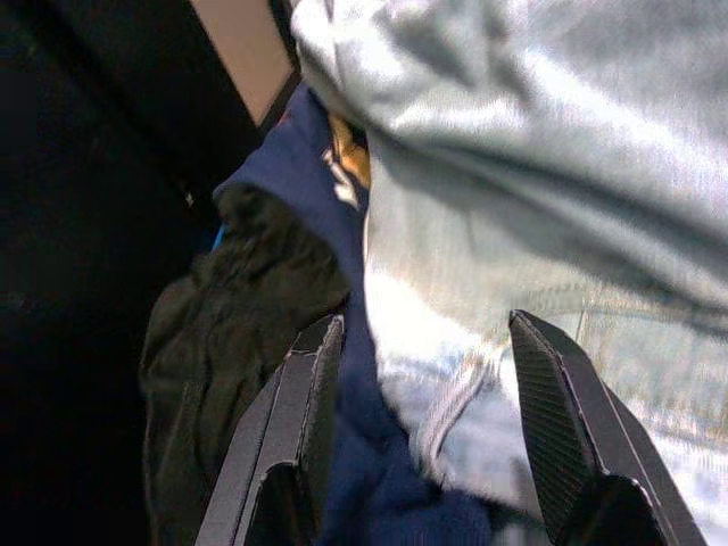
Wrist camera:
### distance from camera to point 362,273? (in cm) Reply in plain English.
Close to 22.8 centimetres.

### Tell me which of point 212,68 and point 676,305 sits nearer to the lens. Reply in plain English.
Point 676,305 is the nearer one.

### Can you tell if point 441,305 is closer to the camera than point 710,408?
no

